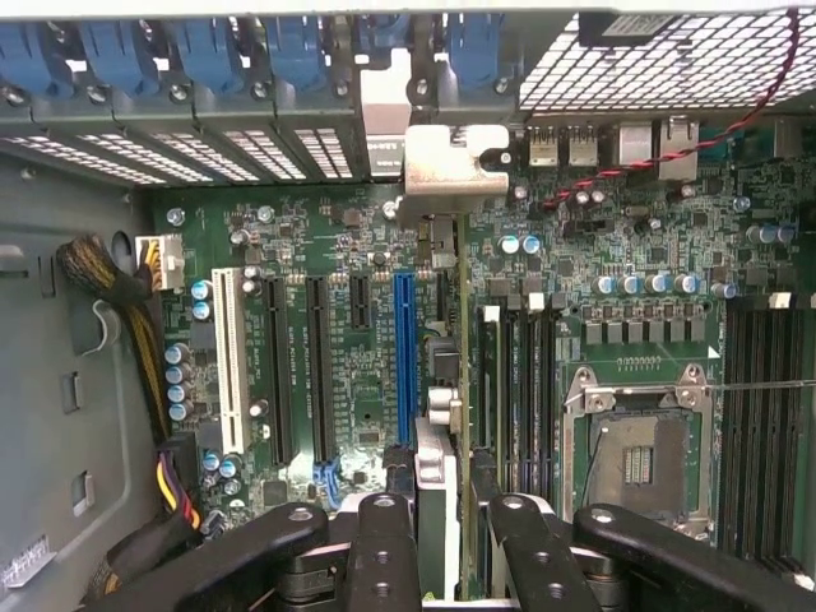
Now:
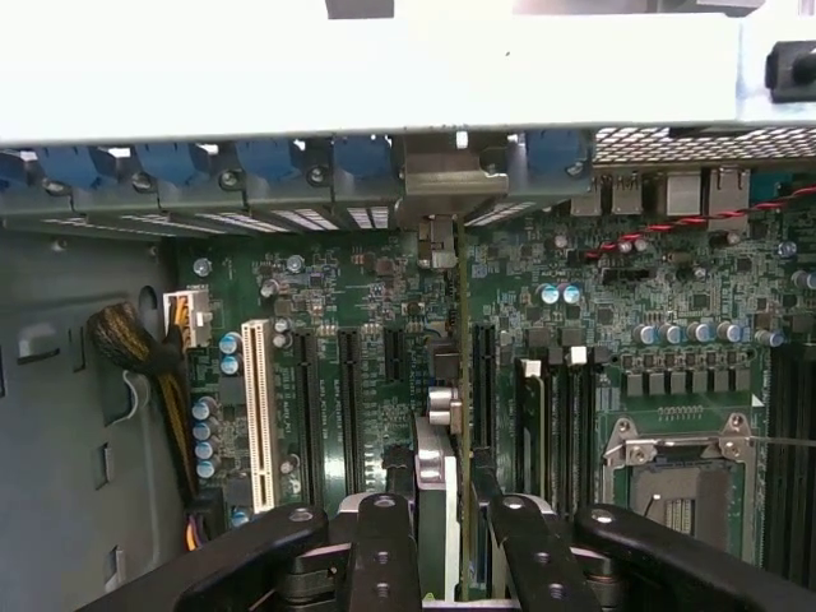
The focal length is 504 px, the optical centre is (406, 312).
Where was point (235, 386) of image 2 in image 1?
[206, 332]
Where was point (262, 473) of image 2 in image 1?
[231, 415]
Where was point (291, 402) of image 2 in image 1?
[261, 348]
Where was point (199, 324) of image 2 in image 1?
[170, 268]
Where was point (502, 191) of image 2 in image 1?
[434, 107]
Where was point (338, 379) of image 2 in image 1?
[306, 326]
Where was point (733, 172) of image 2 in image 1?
[683, 123]
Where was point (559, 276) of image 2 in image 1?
[520, 228]
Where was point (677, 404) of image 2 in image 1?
[636, 355]
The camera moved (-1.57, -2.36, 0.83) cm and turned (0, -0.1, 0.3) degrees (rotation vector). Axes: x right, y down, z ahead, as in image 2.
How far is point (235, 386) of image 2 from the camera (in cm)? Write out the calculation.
Match in image 1: (206, 332)
Lens distortion: small
With the camera's turn undone = (206, 332) rotated by (0, 0.1, -0.3) degrees = (207, 333)
Disparity in y = 333 - 386 = -53 px
Pixels from centre = 333 - 312 = 21 px
Depth = (focal length · move down - pixels from centre · move ahead) / disparity = (504 · (-2.36) - 21 · 0.83) / (-53) = (-1189.44 - 17.43) / (-53) = -1206.87 / (-53) = 22.8 cm
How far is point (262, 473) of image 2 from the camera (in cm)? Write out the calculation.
Match in image 1: (231, 415)
Lens distortion: small
With the camera's turn undone = (231, 415) rotated by (0, 0.1, -0.3) degrees = (233, 416)
Disparity in y = 416 - 473 = -57 px
Pixels from centre = 416 - 312 = 104 px
Depth = (focal length · move down - pixels from centre · move ahead) / disparity = (504 · (-2.36) - 104 · 0.83) / (-57) = (-1189.44 - 86.32) / (-57) = -1275.76 / (-57) = 22.4 cm
